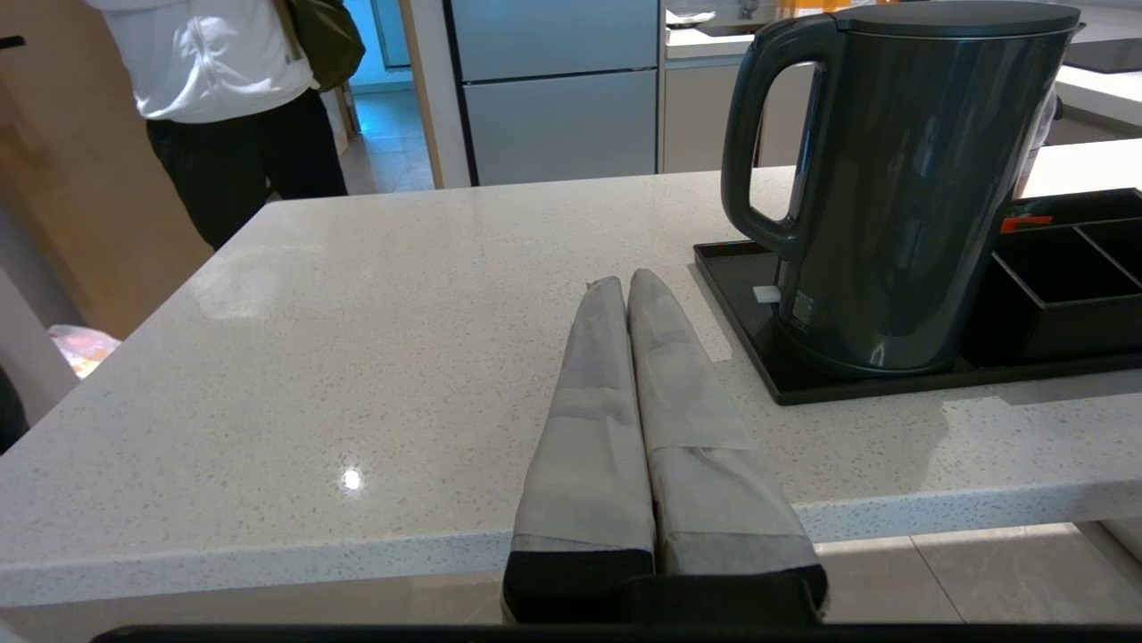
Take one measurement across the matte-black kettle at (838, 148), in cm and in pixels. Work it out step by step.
Real size ≈ 18.5 cm
Edges: (730, 109), (1003, 209)
Size in the image = √((1003 − 730)² + (209 − 109)²) = 291 px
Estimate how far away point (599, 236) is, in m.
0.70
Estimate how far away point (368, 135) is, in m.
5.04
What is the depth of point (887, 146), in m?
0.35
